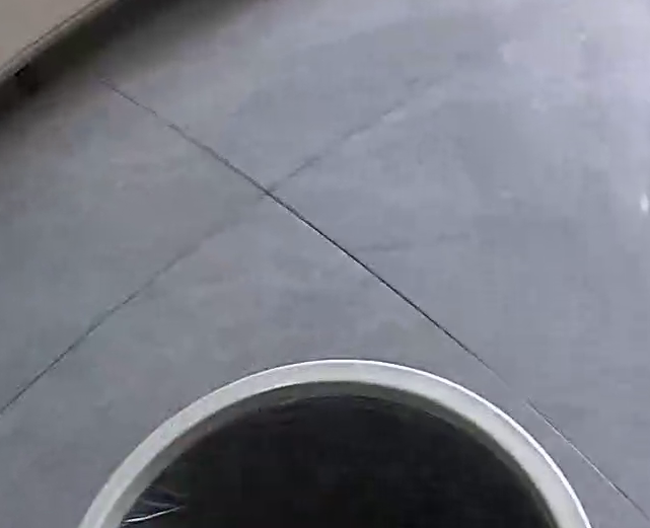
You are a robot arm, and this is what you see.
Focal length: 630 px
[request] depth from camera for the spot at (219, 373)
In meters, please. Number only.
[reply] 0.652
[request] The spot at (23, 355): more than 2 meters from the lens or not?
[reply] No.
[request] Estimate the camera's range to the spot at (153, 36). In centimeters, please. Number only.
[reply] 139.7
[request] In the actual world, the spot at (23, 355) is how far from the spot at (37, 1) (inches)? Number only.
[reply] 36.5
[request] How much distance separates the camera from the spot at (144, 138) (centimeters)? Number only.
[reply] 106.1
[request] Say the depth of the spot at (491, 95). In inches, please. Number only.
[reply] 33.4
